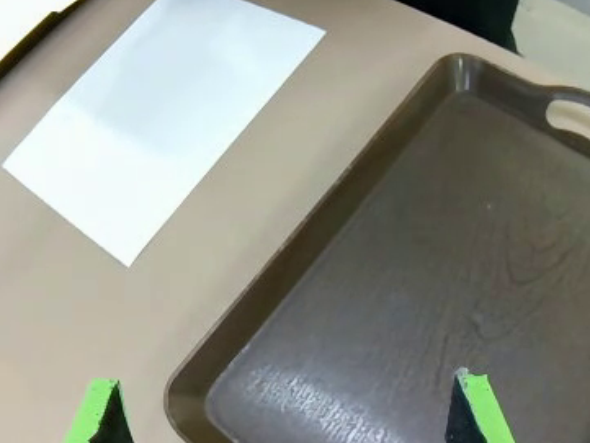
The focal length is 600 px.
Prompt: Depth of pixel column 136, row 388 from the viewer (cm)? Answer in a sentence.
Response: Along the camera's viewing axis, pixel column 136, row 388 is 46.9 cm out.

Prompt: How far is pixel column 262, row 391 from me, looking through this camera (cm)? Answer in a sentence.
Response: The range from the camera to pixel column 262, row 391 is 43.5 cm.

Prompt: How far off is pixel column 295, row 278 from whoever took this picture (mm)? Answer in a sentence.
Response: Pixel column 295, row 278 has a depth from the camera of 466 mm.

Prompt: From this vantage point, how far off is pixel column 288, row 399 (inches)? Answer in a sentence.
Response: From where the picture was taken, pixel column 288, row 399 is about 16.8 in away.

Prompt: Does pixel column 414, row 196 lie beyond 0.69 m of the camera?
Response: No.

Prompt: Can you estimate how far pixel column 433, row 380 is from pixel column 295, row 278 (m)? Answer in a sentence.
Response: distance from pixel column 295, row 278 to pixel column 433, row 380 is roughly 0.135 m

